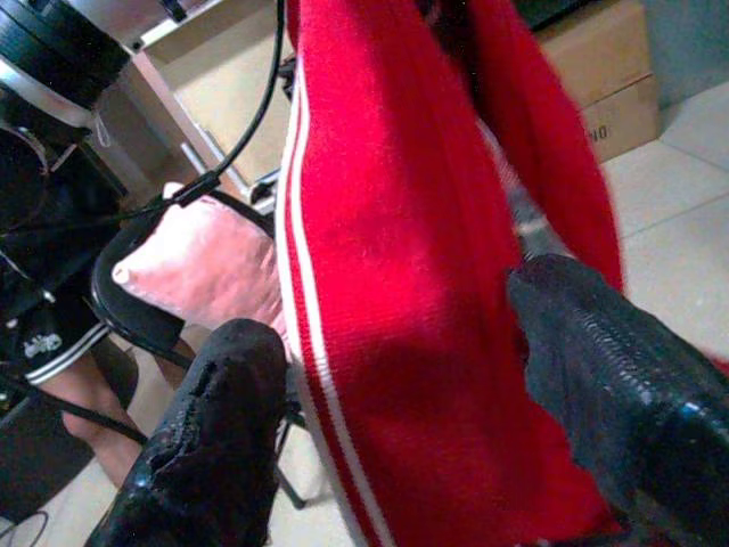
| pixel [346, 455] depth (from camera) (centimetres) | 9.6 |
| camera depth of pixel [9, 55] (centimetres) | 23.7 |
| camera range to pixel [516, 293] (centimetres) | 9.2 |
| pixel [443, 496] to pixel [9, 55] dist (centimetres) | 29.0 |
